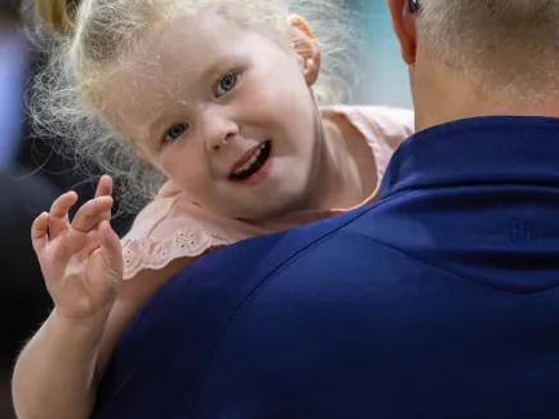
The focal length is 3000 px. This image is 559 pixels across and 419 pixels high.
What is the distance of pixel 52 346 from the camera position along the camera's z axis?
3261 millimetres

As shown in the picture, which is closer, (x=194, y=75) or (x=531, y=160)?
(x=531, y=160)

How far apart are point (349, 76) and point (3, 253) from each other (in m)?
1.03

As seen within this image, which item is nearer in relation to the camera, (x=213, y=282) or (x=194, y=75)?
(x=213, y=282)

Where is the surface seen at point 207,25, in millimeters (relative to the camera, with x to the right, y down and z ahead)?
(-94, -241, 3912)

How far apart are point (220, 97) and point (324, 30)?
55 cm

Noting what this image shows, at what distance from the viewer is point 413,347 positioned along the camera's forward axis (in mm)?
2863

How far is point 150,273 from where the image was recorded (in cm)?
345

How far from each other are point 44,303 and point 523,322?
2132 millimetres

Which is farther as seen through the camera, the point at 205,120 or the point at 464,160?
the point at 205,120

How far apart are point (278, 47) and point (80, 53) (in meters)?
0.29

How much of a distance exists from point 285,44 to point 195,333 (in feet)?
3.76

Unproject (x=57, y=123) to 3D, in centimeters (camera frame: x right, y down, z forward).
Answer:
(-31, -12, 417)

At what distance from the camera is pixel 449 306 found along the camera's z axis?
287cm

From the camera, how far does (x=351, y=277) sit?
2.93 meters

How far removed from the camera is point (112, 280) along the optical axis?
10.6 ft

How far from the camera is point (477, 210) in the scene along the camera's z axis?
9.71ft

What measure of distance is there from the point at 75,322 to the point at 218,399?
14.0 inches

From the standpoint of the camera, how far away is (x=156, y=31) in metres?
3.86

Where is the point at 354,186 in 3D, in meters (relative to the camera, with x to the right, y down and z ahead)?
(0.10, -0.03, 4.11)

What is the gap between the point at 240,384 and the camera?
9.53 feet
